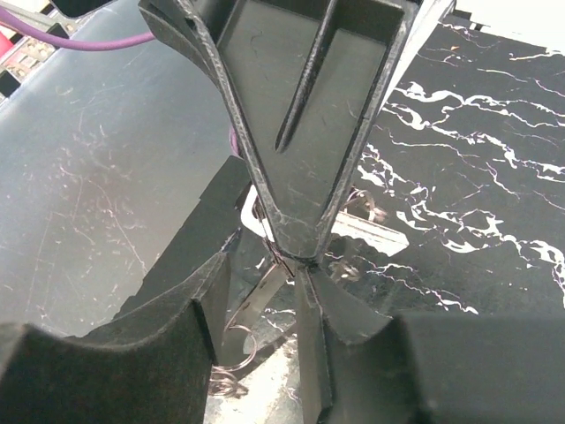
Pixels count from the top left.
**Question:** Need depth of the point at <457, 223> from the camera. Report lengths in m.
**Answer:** The point at <457, 223> sits about 0.367 m away.

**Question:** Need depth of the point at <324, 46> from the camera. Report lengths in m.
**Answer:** The point at <324, 46> sits about 0.121 m away.

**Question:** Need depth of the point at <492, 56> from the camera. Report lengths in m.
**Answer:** The point at <492, 56> sits about 0.451 m away.

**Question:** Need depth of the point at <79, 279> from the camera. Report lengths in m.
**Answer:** The point at <79, 279> sits about 0.407 m away.

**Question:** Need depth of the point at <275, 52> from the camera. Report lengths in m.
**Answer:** The point at <275, 52> sits about 0.123 m away.

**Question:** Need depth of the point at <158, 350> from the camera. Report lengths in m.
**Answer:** The point at <158, 350> sits about 0.060 m away.

